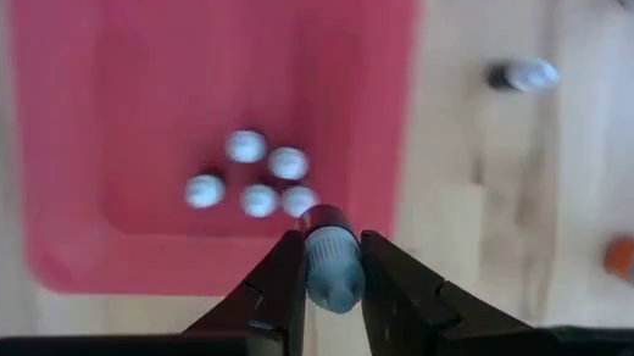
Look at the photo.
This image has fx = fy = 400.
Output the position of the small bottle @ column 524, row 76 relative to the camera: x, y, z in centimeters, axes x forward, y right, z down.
(22.9, 12.9, -6.6)
